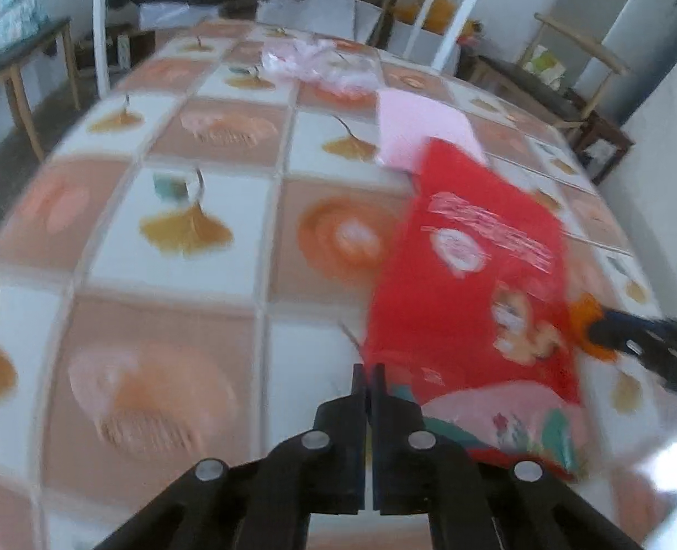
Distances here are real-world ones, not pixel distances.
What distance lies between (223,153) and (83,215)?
104 mm

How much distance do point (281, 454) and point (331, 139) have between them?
0.24m

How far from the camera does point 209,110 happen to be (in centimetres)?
24.6

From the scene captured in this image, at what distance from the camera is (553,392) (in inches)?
6.38

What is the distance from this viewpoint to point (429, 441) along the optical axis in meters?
0.07

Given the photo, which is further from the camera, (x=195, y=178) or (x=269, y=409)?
(x=195, y=178)

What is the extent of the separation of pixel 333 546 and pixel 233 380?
80 millimetres

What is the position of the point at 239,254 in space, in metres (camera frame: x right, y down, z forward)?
(-0.052, -0.011, 0.171)

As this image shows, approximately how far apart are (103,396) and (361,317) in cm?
12.9

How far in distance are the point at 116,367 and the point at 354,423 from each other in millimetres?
108

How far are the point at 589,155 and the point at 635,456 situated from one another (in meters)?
1.54

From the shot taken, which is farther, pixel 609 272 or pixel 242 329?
pixel 609 272

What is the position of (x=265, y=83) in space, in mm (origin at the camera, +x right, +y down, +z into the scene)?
(-77, -194, 299)

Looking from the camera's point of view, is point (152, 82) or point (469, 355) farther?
point (152, 82)

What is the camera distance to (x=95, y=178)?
17.5cm

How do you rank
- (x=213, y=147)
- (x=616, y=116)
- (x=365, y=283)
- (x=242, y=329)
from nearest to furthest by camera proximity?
(x=242, y=329)
(x=365, y=283)
(x=213, y=147)
(x=616, y=116)

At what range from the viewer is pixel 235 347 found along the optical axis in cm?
14.2

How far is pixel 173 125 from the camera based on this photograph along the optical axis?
22.3cm

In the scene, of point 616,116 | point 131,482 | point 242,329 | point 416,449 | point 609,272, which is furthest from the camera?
point 616,116

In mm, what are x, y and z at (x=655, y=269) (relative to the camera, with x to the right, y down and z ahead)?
(1465, -52, 1053)

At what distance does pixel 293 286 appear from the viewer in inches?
6.63

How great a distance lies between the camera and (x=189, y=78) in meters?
0.28

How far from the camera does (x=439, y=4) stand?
1.41 meters
